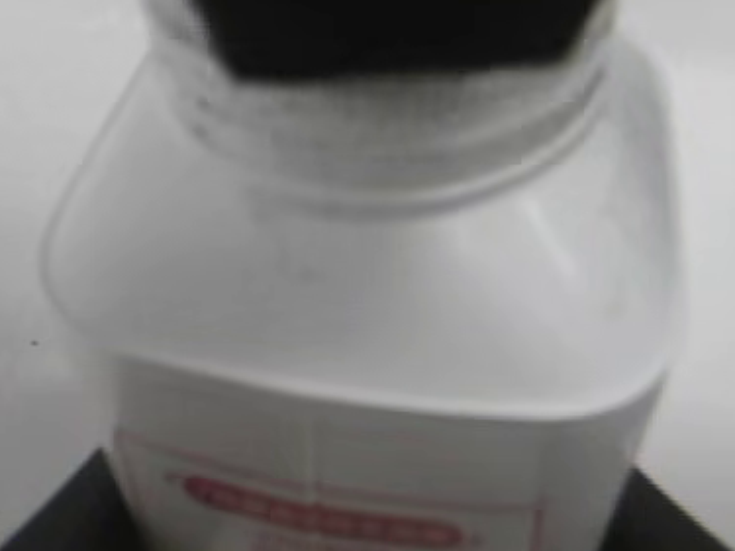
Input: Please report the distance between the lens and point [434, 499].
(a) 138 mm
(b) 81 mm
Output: b
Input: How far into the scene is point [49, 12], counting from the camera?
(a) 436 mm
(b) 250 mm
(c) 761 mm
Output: b
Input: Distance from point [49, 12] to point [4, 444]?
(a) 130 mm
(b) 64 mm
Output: a
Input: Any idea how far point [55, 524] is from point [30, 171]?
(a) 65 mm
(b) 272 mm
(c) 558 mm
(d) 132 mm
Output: d
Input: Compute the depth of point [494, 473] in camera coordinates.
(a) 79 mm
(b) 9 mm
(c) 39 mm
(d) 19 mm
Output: a
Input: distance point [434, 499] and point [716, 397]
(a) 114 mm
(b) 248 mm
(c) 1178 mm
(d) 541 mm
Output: a
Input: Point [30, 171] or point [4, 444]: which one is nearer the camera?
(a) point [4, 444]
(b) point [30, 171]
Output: a
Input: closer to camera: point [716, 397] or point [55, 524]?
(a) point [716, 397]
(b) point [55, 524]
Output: b
